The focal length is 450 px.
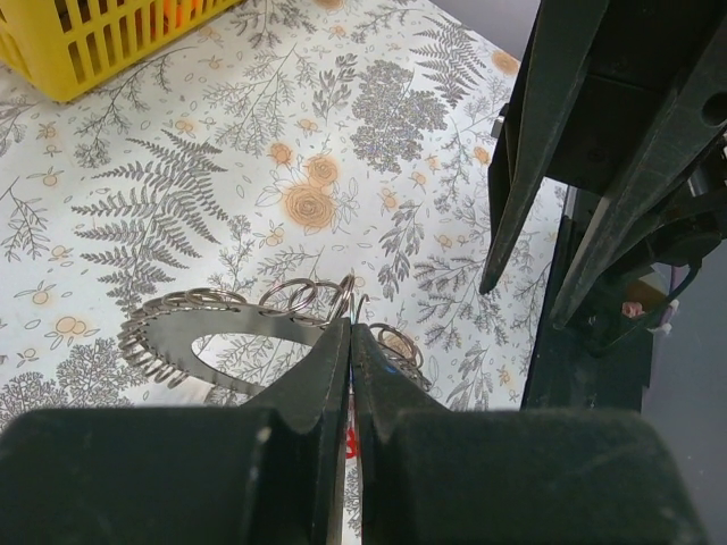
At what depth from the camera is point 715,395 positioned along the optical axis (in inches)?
17.98

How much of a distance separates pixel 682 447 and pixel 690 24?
1.368 ft

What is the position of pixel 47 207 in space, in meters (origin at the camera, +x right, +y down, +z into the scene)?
(-0.211, -0.048, 0.303)

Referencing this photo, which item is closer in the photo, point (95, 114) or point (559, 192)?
point (95, 114)

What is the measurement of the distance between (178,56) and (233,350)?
0.271 m

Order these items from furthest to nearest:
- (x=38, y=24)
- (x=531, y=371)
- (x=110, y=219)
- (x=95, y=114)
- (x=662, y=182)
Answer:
(x=531, y=371) > (x=95, y=114) > (x=110, y=219) > (x=38, y=24) > (x=662, y=182)

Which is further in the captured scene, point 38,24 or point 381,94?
point 381,94

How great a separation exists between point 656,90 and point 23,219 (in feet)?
1.173

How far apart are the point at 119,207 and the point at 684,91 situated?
0.328 meters

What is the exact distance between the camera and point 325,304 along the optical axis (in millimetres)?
345

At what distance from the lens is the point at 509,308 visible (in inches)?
16.02

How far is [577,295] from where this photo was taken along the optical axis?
0.151 meters

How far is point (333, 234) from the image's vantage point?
0.374 m

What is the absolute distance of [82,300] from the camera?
0.943 ft

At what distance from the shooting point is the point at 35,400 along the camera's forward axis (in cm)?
25.7

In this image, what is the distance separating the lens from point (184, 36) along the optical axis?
1.322 ft

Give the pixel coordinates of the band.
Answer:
(160, 333)

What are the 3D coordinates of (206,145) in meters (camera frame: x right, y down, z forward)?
(-0.122, -0.108, 0.365)
